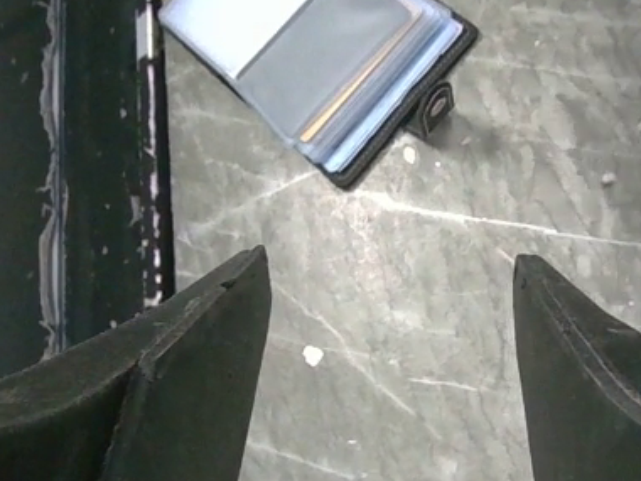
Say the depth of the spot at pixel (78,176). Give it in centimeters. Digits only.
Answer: 43.2
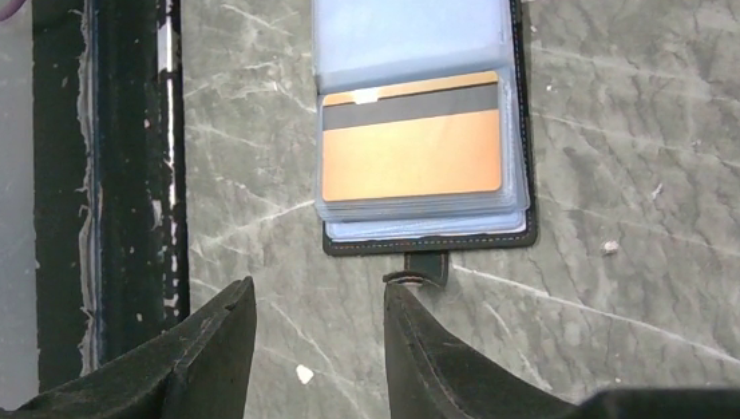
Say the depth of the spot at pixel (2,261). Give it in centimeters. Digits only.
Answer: 38.6
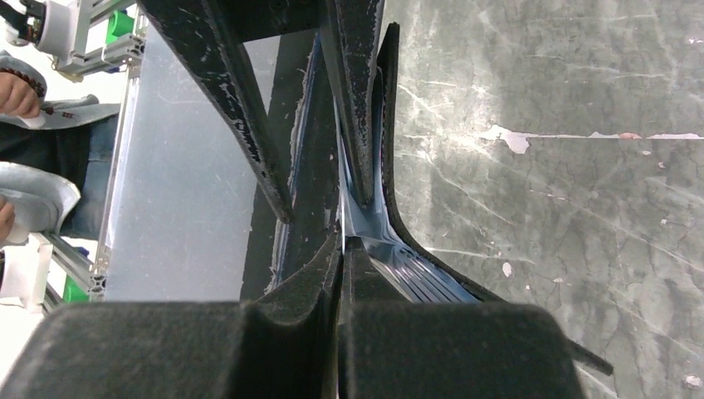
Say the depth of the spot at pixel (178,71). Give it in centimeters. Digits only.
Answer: 52.6
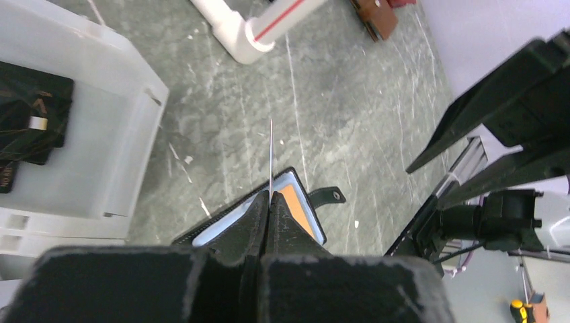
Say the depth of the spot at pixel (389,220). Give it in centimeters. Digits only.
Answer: 44.6
